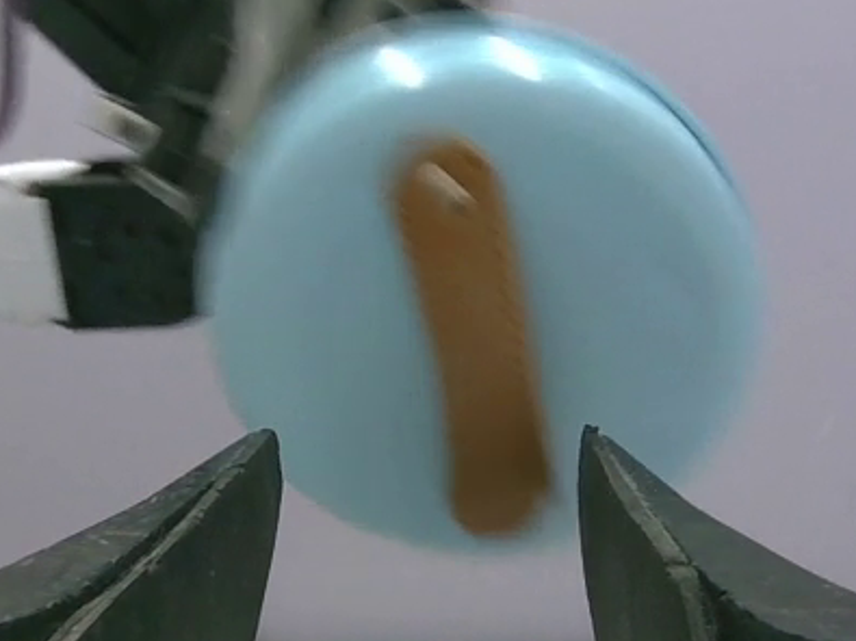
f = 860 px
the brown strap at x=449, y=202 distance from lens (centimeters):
14
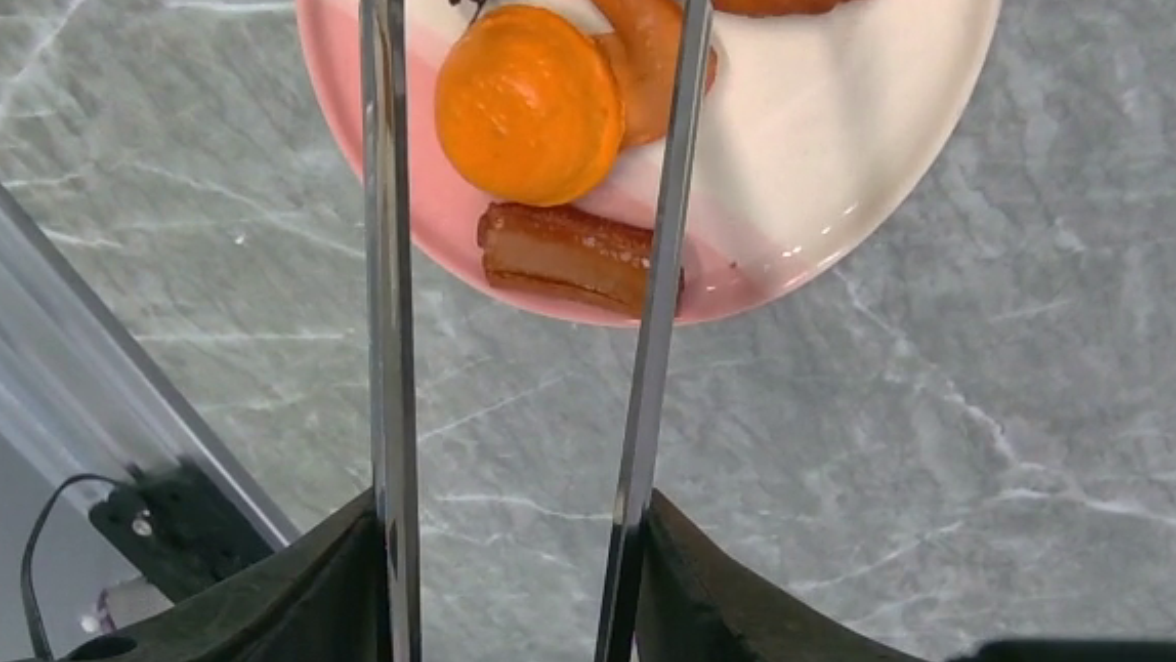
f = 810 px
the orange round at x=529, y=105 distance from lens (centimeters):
23
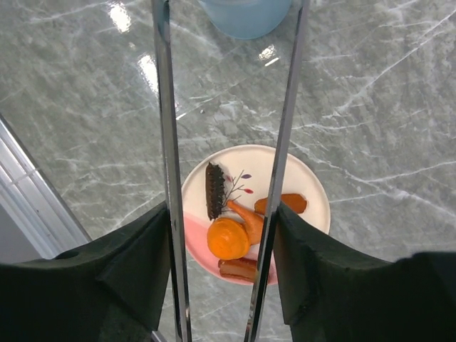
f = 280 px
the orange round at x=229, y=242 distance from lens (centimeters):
36
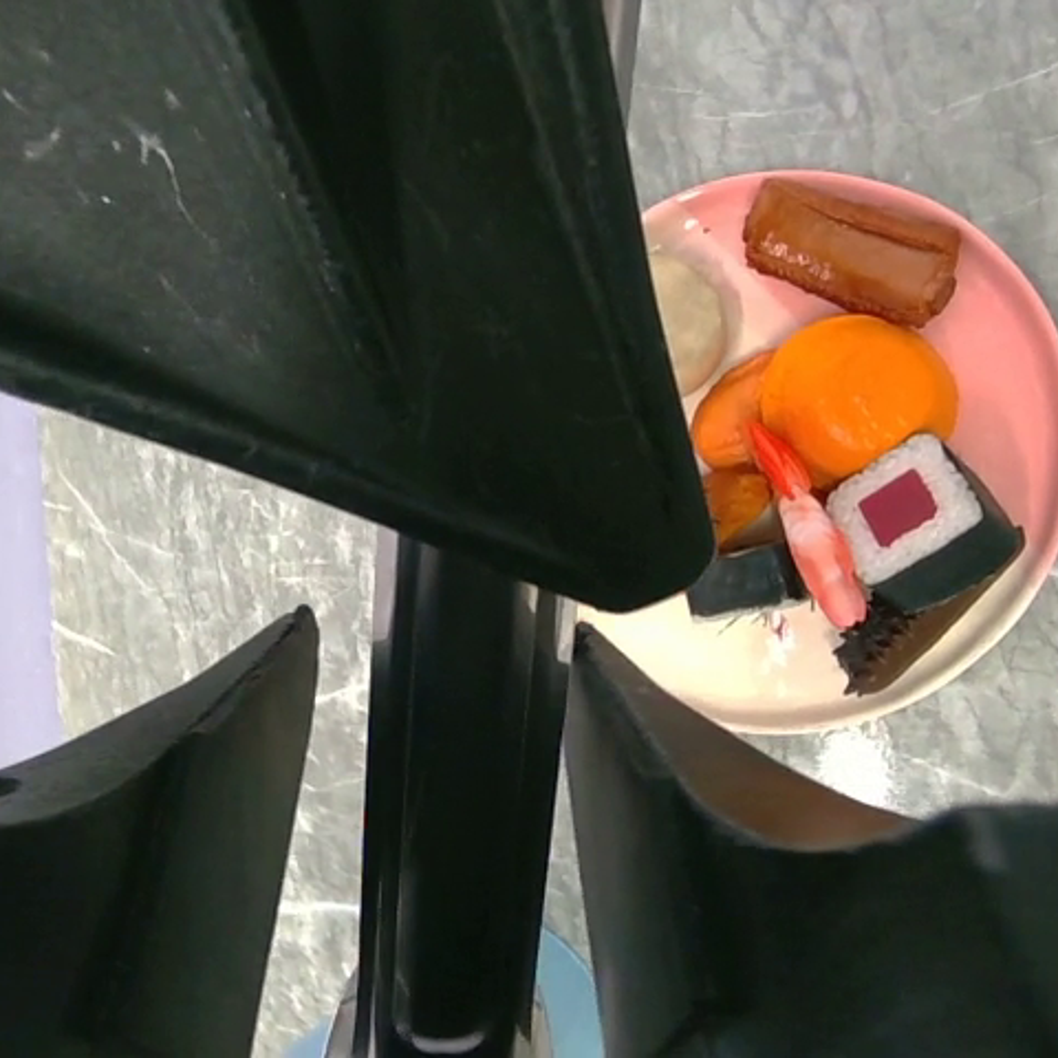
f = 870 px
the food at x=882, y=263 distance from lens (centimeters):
29
